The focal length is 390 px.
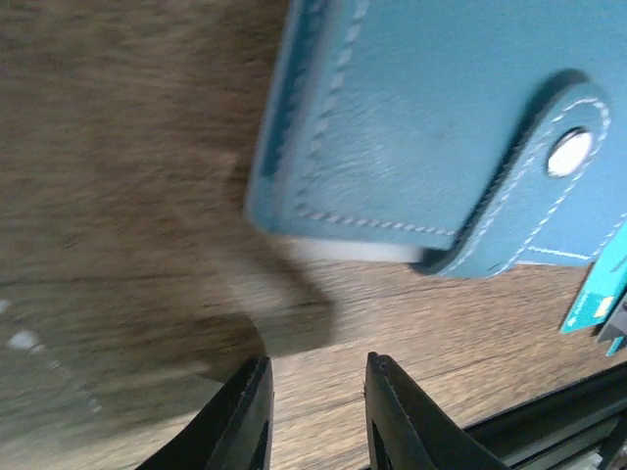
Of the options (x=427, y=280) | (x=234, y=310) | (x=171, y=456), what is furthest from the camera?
(x=427, y=280)

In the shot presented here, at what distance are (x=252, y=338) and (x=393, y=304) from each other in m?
0.041

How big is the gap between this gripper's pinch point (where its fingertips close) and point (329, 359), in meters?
0.011

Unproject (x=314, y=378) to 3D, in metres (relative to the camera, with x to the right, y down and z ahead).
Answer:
(-0.001, 0.039, 0.107)

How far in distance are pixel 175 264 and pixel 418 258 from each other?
0.052 m

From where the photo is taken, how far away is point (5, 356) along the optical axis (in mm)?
66

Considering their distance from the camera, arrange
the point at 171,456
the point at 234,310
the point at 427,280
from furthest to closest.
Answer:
the point at 427,280 > the point at 234,310 > the point at 171,456

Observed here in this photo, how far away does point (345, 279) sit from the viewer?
3.72 inches

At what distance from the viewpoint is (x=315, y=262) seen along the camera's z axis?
0.088 m

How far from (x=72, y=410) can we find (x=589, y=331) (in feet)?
0.688

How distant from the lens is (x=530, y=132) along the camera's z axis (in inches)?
2.64

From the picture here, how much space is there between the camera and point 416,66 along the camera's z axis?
5.4cm

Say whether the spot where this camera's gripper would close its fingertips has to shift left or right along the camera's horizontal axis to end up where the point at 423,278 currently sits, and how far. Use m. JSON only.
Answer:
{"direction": "right", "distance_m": 0.029}

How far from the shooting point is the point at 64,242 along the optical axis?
0.062 m

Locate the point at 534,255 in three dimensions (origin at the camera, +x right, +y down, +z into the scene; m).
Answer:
(0.052, 0.004, 0.091)

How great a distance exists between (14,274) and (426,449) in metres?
0.069

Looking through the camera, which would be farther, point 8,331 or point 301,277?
point 301,277

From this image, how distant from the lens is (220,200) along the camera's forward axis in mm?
71

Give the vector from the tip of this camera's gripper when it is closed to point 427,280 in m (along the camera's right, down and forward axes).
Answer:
(0.031, -0.023, 0.014)

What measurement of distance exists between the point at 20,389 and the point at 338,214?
0.220ft

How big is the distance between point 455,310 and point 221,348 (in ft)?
0.245

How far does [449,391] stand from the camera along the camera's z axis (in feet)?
0.479

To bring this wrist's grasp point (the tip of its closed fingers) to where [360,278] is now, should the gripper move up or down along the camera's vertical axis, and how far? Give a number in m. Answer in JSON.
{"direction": "up", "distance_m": 0.025}

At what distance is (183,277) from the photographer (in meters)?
0.075

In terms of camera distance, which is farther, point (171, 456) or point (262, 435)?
point (262, 435)

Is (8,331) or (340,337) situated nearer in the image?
(8,331)

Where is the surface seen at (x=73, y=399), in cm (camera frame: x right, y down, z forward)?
(-4.9, 3.2, 7.6)
